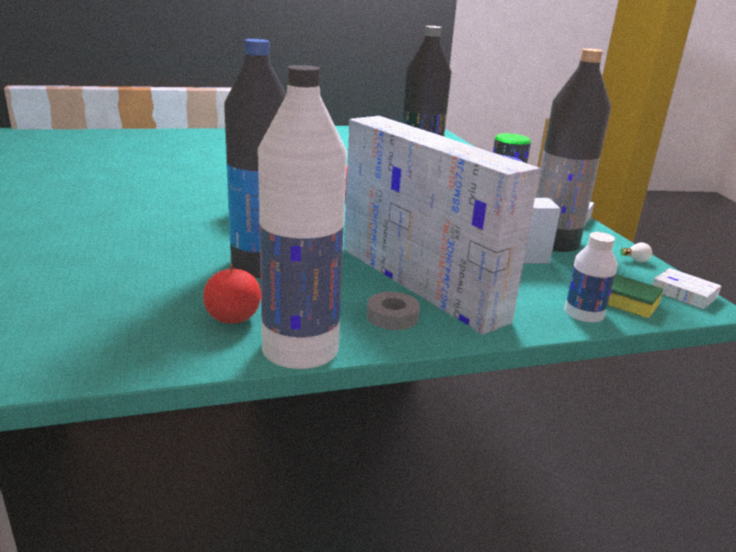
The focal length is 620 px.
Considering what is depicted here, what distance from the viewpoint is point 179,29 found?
155.8 centimetres

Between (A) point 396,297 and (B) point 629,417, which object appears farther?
(B) point 629,417

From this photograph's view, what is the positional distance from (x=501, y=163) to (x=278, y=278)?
0.29 metres

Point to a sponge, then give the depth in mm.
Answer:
[634,296], 835 mm

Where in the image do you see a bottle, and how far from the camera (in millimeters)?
(301, 227), 612 millimeters

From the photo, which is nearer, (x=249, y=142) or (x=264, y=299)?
(x=264, y=299)

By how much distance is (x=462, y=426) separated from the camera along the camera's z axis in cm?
203.0

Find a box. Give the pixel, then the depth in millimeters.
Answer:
(439, 218), 788 millimeters

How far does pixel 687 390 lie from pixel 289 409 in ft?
4.77

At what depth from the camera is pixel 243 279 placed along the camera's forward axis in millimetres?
739

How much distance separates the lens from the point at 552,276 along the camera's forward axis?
0.94 m

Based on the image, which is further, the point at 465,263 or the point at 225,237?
the point at 225,237

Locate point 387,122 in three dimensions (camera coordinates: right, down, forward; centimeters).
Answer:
(2.8, -21.8, 88.5)

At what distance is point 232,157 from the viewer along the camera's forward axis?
32.05 inches

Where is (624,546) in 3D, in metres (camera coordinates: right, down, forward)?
(0.671, 0.707, 1.630)

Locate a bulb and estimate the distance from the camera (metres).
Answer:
(638, 252), 0.991 metres

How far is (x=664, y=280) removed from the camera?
901mm

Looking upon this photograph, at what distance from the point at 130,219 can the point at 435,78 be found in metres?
0.61

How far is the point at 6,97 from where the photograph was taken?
150.1 cm

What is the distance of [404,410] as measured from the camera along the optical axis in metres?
2.09

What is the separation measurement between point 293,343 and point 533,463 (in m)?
1.44
